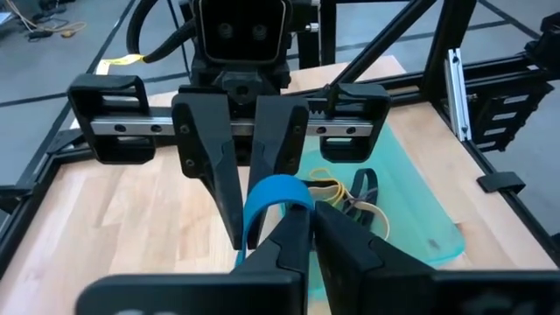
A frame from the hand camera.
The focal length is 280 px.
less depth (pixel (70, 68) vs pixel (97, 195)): pixel (97, 195)
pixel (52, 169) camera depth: 0.515 m
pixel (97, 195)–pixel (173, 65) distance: 2.239 m
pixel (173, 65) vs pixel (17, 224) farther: pixel (173, 65)
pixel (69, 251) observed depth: 0.412 m
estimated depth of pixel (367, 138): 0.192 m
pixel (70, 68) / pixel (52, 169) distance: 2.726 m
